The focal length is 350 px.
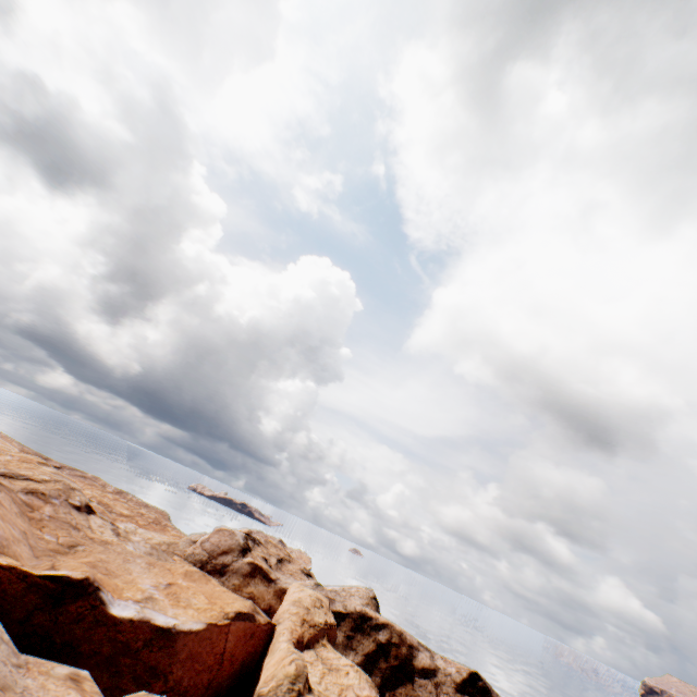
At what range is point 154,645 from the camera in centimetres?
1950

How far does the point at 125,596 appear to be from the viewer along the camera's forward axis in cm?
2100

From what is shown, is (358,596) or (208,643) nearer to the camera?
(208,643)

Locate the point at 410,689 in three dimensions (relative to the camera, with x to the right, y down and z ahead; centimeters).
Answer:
(606, 3362, 3431)

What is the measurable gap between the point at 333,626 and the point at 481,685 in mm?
16979

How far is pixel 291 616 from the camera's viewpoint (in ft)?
94.5

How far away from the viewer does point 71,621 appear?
719 inches

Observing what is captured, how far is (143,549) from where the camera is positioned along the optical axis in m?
32.2

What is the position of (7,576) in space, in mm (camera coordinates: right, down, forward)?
(-16410, 10966, 16750)

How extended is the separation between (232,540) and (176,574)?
57.3ft

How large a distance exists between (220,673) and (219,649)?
1985 mm

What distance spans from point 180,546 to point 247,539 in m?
8.11

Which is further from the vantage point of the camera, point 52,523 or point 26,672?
point 52,523

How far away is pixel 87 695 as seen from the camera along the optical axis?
13.2 m

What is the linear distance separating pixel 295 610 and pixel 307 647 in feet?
9.06

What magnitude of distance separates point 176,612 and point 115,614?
4.39 metres

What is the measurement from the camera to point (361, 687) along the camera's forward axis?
25.5 meters

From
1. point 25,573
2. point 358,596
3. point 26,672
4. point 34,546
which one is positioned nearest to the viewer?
point 26,672

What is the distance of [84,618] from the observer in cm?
1841

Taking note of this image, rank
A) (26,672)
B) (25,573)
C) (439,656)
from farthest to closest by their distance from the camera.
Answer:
(439,656), (25,573), (26,672)

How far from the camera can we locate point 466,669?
35.7 meters

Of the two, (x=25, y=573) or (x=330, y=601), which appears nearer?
(x=25, y=573)

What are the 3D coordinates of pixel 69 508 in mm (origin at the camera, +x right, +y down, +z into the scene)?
(-22732, 12983, 28359)
